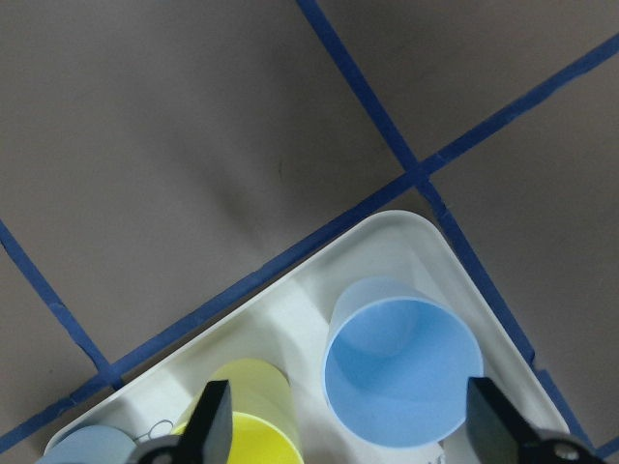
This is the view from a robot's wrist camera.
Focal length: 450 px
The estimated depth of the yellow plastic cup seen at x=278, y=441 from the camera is 27 centimetres.
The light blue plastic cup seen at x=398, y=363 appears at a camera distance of 28 centimetres.
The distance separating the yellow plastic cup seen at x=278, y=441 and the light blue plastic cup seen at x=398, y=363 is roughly 9 centimetres.
